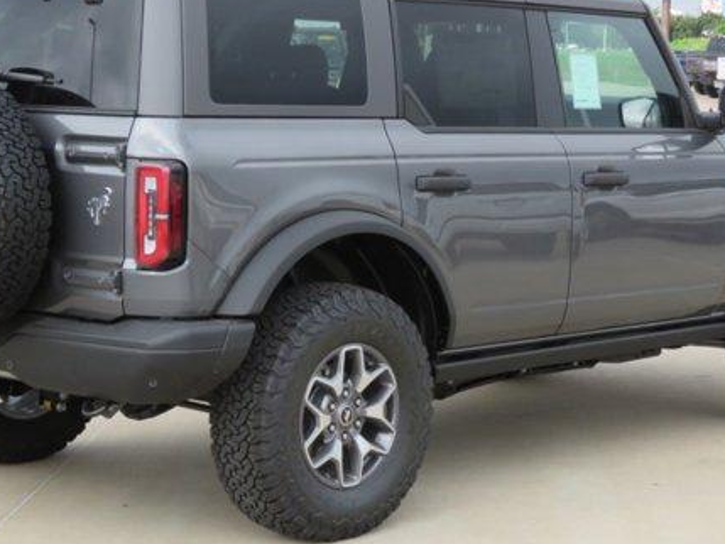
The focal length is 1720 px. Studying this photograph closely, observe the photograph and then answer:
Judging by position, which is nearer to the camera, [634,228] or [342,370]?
[342,370]

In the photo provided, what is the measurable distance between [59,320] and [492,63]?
1918 millimetres

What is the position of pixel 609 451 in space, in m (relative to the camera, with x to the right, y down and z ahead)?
(0.98, 0.72, 6.86)

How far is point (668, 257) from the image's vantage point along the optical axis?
6.66m

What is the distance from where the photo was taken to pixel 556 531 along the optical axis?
564 cm

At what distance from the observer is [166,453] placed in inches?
266

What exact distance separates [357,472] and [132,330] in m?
0.95

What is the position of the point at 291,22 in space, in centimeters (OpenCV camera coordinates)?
(-23, -80, 550)

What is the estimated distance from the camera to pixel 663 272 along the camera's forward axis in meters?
6.65

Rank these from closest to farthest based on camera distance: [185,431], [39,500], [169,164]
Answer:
[169,164] < [39,500] < [185,431]

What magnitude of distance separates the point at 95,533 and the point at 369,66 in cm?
178

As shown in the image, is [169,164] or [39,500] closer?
[169,164]

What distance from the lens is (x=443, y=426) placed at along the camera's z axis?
7.33 m

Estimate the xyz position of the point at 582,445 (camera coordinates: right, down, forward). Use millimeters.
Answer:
(891, 702, 6985)

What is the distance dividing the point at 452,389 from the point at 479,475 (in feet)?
1.27

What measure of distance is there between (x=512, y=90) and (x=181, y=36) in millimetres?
1545

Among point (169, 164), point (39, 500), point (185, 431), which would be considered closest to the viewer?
point (169, 164)

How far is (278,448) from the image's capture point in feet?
17.2

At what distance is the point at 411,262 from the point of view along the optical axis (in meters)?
5.77

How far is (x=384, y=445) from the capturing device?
5.61 meters

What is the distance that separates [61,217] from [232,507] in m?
1.33

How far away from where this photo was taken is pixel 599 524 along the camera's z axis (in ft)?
18.8
